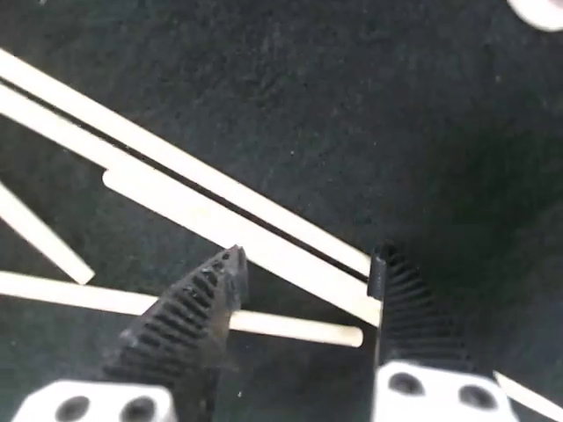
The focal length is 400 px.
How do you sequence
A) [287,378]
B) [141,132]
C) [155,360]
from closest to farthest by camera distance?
[155,360], [141,132], [287,378]

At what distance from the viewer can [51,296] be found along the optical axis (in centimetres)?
12.0

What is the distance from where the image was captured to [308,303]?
5.15 inches

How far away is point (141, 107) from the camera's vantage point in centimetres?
11.0

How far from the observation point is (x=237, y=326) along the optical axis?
13.0cm

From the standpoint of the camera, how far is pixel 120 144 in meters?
0.112

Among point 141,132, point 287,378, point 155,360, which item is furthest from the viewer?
point 287,378

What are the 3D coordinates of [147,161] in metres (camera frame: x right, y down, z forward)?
(-0.037, -0.013, 0.114)

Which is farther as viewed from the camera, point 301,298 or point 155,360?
point 301,298

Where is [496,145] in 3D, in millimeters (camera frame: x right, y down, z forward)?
(68, -18, 124)

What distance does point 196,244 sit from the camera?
0.122 metres

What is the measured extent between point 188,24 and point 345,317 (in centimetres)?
10.1

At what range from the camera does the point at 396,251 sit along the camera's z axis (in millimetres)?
124

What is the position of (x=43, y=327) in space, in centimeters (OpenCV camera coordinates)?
(-7.2, 3.8, 12.3)

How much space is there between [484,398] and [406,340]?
0.061 feet

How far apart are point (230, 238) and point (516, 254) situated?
0.314ft

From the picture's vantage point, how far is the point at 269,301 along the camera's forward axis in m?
0.129

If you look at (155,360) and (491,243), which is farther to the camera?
(491,243)

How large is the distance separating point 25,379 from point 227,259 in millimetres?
77

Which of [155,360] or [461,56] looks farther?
[461,56]

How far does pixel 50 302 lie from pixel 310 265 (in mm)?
80

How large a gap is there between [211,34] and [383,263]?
79mm

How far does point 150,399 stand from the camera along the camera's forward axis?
7.2cm
